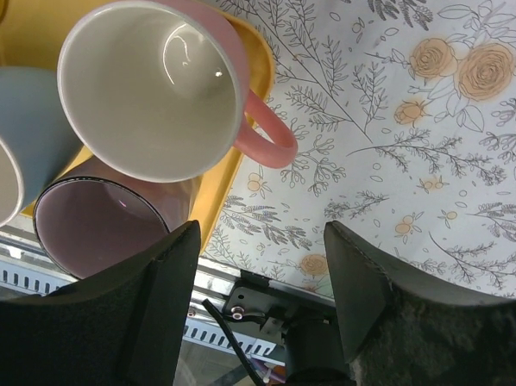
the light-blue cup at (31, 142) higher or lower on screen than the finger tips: higher
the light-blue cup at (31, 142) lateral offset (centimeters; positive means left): 12.5
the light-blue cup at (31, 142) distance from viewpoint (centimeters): 18.0
